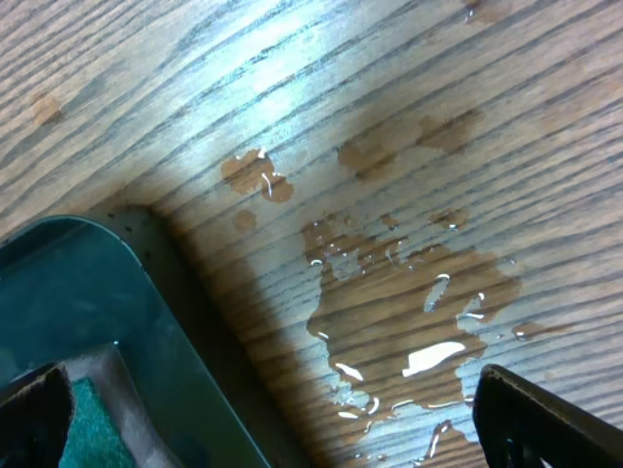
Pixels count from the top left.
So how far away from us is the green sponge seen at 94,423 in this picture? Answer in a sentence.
The photo places the green sponge seen at 94,423 at a depth of 163mm.

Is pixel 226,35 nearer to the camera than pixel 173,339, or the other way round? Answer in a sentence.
Of pixel 173,339 and pixel 226,35, nearest the camera position is pixel 226,35.

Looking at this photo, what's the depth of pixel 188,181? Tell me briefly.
The range from the camera to pixel 188,181 is 159mm.

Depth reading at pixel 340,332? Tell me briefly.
Looking through the camera, pixel 340,332 is about 176mm away.

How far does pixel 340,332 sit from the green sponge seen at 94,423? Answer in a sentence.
Measured point to point, the green sponge seen at 94,423 and pixel 340,332 are 107mm apart.

